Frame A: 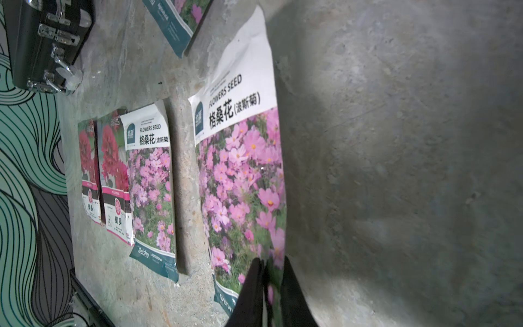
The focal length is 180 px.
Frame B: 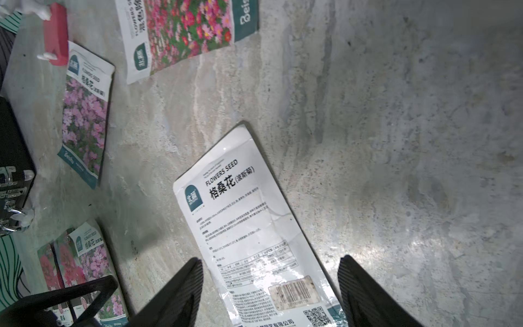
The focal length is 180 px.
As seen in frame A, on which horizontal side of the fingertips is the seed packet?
Left.
